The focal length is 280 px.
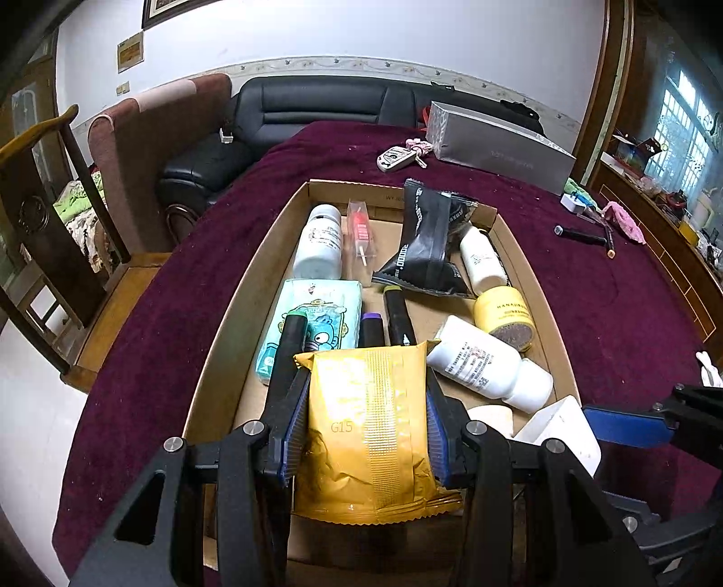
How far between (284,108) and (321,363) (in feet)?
4.961

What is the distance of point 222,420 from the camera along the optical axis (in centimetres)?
12.1

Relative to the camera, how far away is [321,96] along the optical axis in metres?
1.098

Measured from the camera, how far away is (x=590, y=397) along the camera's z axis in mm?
159

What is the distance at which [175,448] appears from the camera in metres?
0.061

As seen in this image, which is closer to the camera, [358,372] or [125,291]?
[358,372]

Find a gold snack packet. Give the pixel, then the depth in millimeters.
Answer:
(366, 420), 92 millimeters

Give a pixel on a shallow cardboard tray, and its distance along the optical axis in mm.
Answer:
(225, 375), 130 mm

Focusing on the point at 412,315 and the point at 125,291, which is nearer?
the point at 412,315

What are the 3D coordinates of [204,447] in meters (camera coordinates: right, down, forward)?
(-0.050, 0.045, 0.068)

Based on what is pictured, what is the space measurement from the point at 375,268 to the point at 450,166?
0.324 metres

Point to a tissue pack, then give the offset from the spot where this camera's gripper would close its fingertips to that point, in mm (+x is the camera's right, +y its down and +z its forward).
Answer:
(307, 325), offset (-31, -23, 24)

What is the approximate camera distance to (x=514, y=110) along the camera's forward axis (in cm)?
113.4

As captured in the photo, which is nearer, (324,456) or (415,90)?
(324,456)

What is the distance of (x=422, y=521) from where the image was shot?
0.349 ft

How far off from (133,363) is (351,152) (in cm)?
41.3

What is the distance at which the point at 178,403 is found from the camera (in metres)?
0.127

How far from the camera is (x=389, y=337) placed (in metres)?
0.166

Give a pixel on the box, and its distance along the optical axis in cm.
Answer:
(561, 428), 9.2 cm

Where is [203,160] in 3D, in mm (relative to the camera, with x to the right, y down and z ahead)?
(-698, -633, 942)

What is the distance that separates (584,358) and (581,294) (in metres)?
0.100
